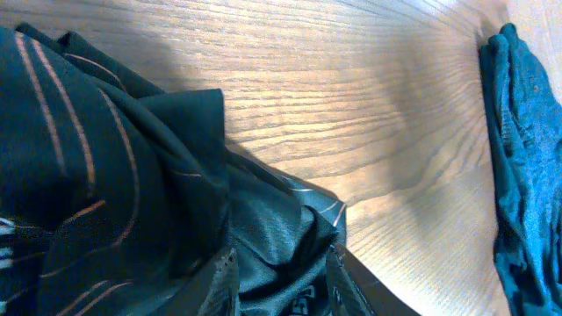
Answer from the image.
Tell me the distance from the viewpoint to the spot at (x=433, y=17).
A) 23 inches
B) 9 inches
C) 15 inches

C

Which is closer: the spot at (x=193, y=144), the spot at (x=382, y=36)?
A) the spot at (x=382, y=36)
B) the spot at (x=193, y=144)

B

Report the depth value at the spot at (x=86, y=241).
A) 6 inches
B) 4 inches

B

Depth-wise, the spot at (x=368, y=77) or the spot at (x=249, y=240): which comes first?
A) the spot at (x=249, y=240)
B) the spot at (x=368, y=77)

A

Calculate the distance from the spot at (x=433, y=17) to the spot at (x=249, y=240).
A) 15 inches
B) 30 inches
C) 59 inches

A

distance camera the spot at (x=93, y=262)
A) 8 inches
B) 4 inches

B

